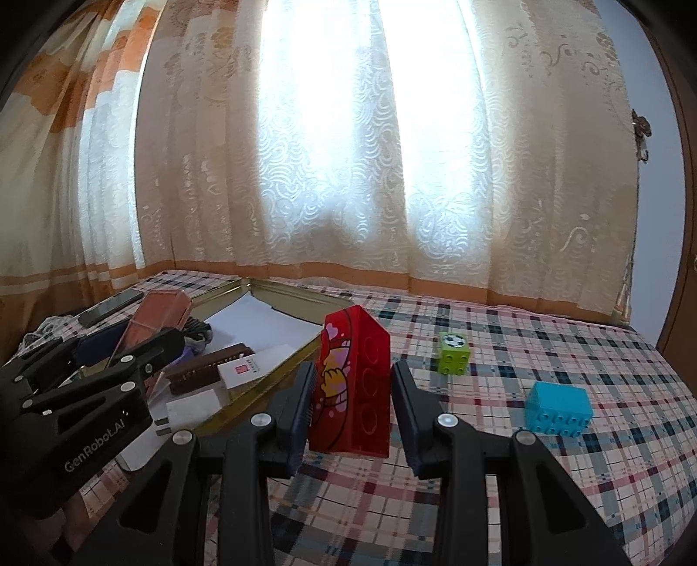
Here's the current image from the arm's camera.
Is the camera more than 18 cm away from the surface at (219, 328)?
yes
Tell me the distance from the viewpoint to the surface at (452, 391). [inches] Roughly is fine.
10
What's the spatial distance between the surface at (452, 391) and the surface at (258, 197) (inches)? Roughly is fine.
18
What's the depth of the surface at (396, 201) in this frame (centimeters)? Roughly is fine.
40
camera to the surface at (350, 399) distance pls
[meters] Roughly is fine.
0.09
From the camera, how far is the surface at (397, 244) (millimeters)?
442
